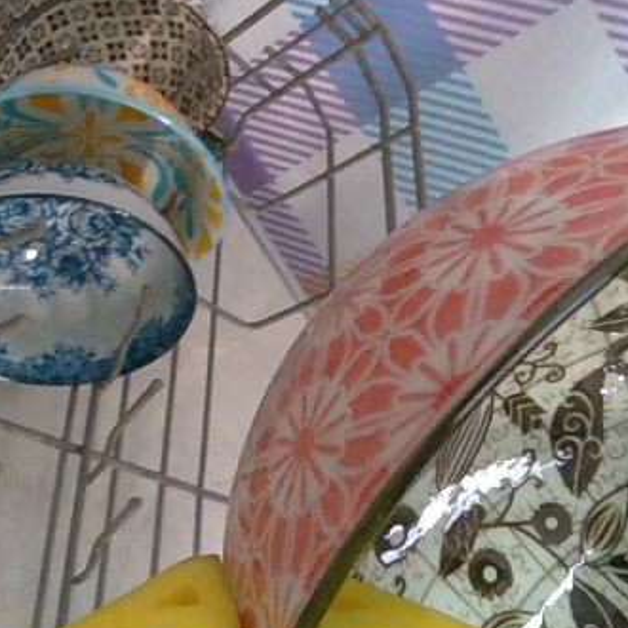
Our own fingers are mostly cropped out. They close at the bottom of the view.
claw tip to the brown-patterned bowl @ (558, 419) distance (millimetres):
84
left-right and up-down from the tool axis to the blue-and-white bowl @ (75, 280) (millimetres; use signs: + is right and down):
-85, 64
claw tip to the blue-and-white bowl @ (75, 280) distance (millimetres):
277
